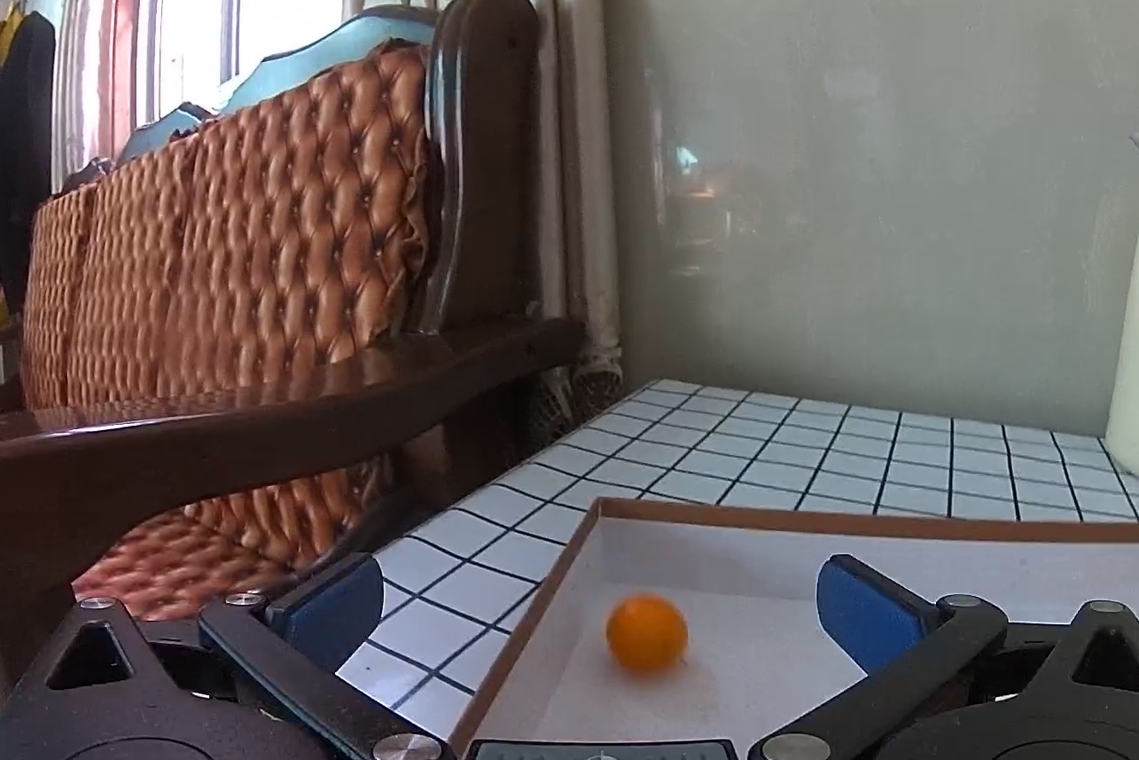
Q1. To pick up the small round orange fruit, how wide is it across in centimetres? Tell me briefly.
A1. Probably around 3.2 cm.

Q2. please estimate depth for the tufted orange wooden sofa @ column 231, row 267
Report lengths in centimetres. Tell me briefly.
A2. It's 67.7 cm away.

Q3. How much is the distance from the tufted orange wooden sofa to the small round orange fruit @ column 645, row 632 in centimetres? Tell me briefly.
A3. Just about 66.9 cm.

